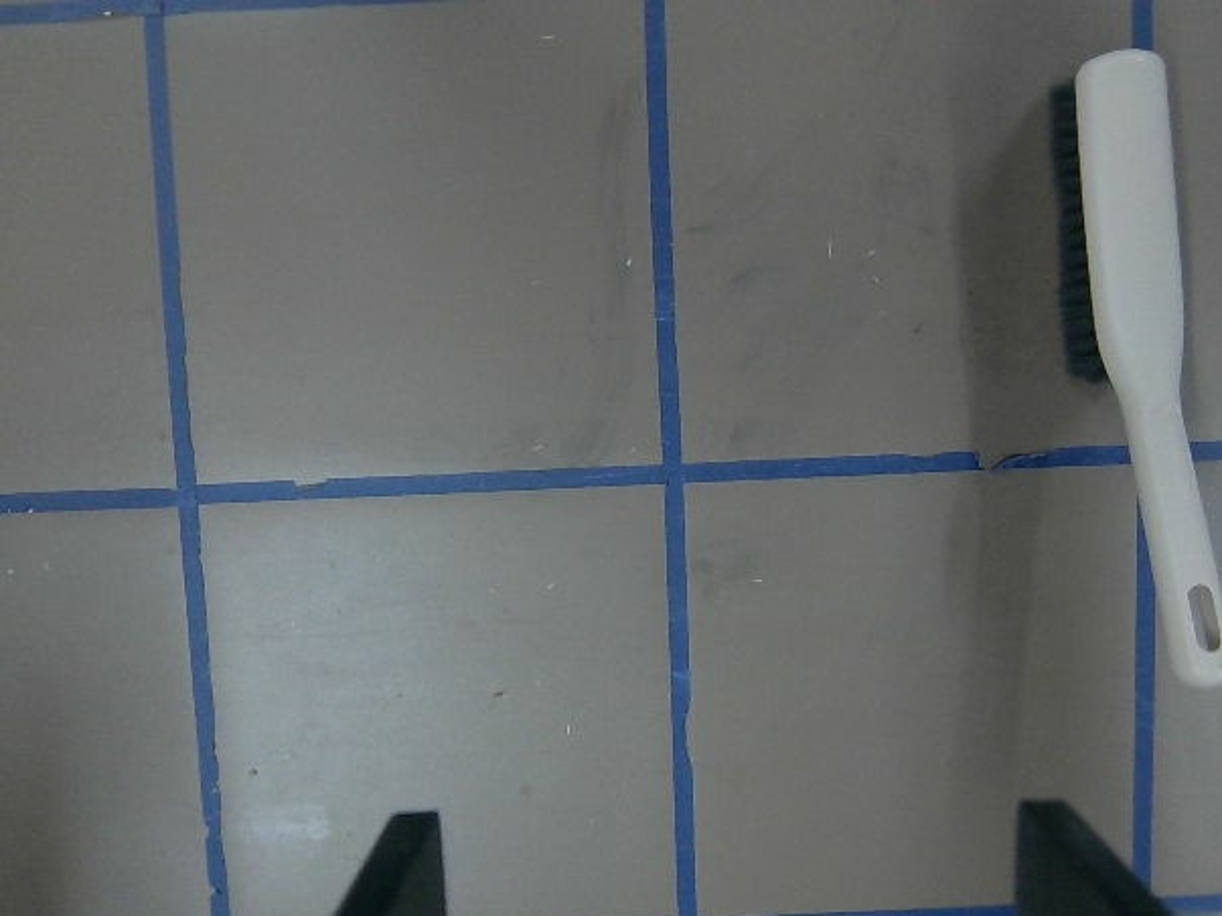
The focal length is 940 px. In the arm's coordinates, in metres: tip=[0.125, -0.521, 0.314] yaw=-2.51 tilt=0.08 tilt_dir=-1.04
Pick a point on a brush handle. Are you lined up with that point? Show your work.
Brush handle: pixel (1123, 116)
Spot straight below the gripper: (677, 590)
Error right in the image ≈ 0.197 m
Error up in the image ≈ 0.212 m
Image right, in the arm's axes = (cos(yaw), sin(yaw)) = (cos(-2.51), sin(-2.51)) = (-0.807, -0.590)
Image up, in the arm's axes = (-sin(yaw), cos(yaw)) = (0.590, -0.807)
Move = error right × image right + error up × image up = 0.197 × (-0.807, -0.590) + 0.212 × (0.590, -0.807) = (-0.034, -0.287) m
New position = tip + move = (0.125, -0.521) + (-0.034, -0.287) = (0.091, -0.808) m
Length of the move = √((-0.034)² + (-0.287)²) = 0.289 m
Lined up (within 0.02 m)? 0.289 ≥ 0.02, so no
